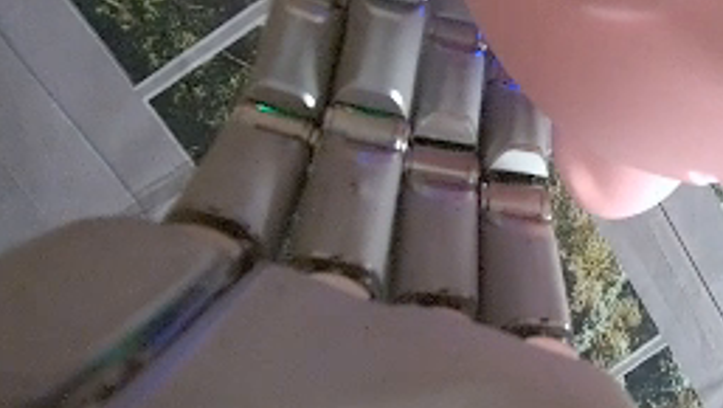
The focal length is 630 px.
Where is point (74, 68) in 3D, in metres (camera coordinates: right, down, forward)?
(-0.190, -0.090, 0.512)

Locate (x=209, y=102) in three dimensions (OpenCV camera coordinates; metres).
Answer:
(-0.103, -0.070, 0.507)

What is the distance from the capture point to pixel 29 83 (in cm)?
51.8

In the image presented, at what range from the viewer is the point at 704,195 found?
47.9cm

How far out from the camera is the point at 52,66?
51.3 cm

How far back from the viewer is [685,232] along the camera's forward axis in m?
0.491

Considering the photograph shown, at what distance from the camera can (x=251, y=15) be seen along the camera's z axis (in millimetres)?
489

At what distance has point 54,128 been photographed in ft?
1.719

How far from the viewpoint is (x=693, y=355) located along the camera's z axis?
51.9 centimetres

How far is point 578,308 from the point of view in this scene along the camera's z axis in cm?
52.3

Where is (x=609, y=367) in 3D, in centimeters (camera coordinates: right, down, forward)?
(21.8, 13.5, 53.1)

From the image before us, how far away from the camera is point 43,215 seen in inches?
21.27

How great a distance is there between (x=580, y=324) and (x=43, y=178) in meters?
0.421
